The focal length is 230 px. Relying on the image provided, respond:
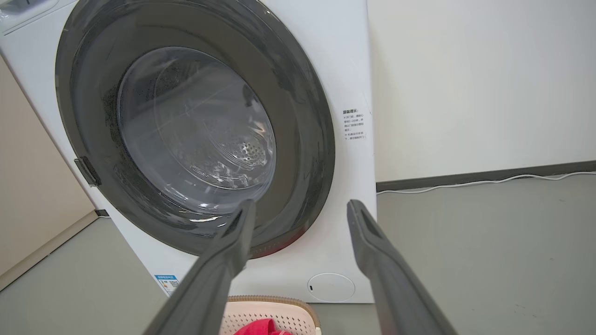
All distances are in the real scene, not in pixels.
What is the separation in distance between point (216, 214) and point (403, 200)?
2.260ft

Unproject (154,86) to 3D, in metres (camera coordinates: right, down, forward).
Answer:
(-0.241, -0.138, 0.378)

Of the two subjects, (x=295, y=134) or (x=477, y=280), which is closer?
(x=295, y=134)

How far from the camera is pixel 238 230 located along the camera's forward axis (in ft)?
0.273

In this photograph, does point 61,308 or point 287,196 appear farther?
point 61,308

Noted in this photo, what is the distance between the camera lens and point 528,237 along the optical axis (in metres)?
0.608

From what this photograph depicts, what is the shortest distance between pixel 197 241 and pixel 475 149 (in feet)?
2.981

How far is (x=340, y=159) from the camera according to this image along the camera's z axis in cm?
37.7

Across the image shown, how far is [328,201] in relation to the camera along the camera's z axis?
0.415 meters

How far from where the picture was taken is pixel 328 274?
50.3cm

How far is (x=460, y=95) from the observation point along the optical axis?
70.0 centimetres

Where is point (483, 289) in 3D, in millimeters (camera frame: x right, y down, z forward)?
(440, 287, 521)

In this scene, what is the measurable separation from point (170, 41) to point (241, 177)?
0.820 feet

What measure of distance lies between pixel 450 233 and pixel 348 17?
0.682 metres

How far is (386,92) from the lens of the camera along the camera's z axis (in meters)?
0.727

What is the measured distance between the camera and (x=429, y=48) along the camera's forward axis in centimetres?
65.2

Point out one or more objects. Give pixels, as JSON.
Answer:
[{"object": "thin white cable", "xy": [480, 182]}]

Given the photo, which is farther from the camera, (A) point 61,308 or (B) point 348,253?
(A) point 61,308
